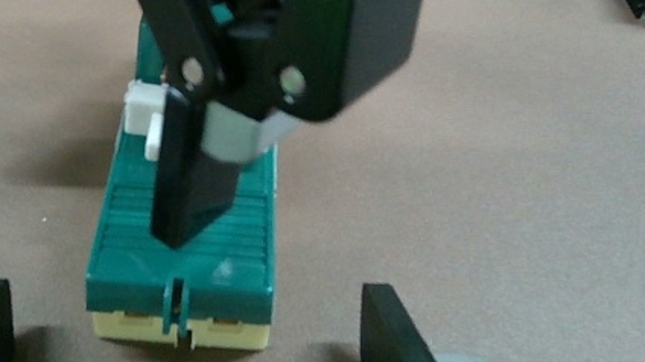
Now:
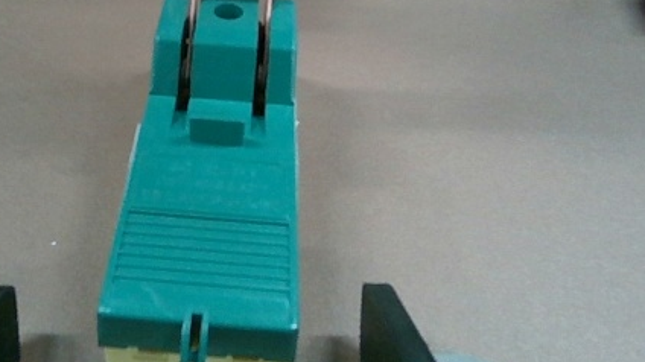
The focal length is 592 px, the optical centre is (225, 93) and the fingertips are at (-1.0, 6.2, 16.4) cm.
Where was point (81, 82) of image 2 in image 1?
[69, 69]
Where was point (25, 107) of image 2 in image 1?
[16, 93]
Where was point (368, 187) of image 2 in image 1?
[346, 167]
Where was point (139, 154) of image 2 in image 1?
[124, 135]
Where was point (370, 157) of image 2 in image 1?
[348, 138]
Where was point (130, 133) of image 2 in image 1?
[116, 115]
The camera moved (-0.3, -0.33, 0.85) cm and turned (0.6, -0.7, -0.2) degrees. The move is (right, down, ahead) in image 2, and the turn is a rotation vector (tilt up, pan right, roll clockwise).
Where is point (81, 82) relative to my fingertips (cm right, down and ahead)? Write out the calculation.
Match in image 1: (69, 69)
Lens distortion: small
With the camera's turn undone = (69, 69) rotated by (-0.6, 0.7, 0.2) degrees = (77, 75)
Shift in y = 75 - 82 = -7 px, too small to triangulate
Depth: about 22.2 cm
Right of the camera = (x - centre x) * depth / focal length = (81 - 225) * 22.2 / 592 = -5.4 cm
Down from the camera = (y - centre y) * depth / focal length = (82 - 93) * 22.2 / 592 = -0.4 cm
From the fingertips = (right, down, depth) - fingertips = (-5.4, -0.4, 22.2) - (-1.0, 6.2, 16.4) = (-4.4, -6.6, 5.8) cm
Between the fingers? no
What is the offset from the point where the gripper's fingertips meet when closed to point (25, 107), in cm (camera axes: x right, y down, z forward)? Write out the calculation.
Match in image 1: (16, 93)
Lens distortion: small
With the camera's turn undone = (16, 93) rotated by (-0.6, 0.7, 0.2) degrees = (24, 98)
Shift in y = 98 - 107 = -9 px, too small to triangulate
Depth: about 21.1 cm
Right of the camera = (x - centre x) * depth / focal length = (25 - 225) * 21.1 / 592 = -7.1 cm
Down from the camera = (y - centre y) * depth / focal length = (107 - 93) * 21.1 / 592 = 0.5 cm
From the fingertips = (right, down, depth) - fingertips = (-7.1, 0.5, 21.1) - (-1.0, 6.2, 16.4) = (-6.1, -5.7, 4.7) cm
Between the fingers? no
